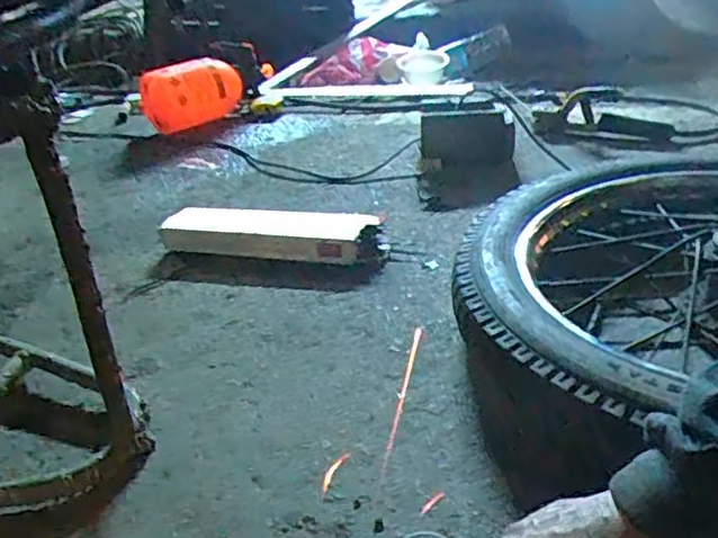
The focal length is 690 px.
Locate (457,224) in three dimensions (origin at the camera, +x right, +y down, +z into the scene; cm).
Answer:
(14.1, -6.3, 98.2)

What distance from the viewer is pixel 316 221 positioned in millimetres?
958

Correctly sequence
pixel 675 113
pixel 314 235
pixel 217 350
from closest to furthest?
pixel 217 350 → pixel 314 235 → pixel 675 113

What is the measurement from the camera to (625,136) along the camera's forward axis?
3.922 feet

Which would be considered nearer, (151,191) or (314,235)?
(314,235)

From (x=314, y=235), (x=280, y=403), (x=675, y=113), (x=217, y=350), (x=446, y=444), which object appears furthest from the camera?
(x=675, y=113)

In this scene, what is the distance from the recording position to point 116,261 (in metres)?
1.020

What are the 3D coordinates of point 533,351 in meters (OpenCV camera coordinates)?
(0.150, 0.071, 0.590)

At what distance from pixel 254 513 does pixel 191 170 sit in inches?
32.66

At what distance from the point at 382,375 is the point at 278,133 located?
2.773ft

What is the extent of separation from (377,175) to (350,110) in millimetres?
380

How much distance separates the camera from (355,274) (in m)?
0.896

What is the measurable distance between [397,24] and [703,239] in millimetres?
1412

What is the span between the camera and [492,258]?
721 mm

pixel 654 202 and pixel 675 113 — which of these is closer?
pixel 654 202

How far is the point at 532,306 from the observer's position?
2.125 ft

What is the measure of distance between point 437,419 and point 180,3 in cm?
56.5

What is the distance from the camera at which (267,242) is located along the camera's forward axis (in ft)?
3.138

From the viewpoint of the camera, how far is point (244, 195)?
1.209m

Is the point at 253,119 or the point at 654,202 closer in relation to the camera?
the point at 654,202

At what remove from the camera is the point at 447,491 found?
582 millimetres

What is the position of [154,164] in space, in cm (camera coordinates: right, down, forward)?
(-39.8, -20.3, 134.1)

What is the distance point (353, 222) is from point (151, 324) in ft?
0.976
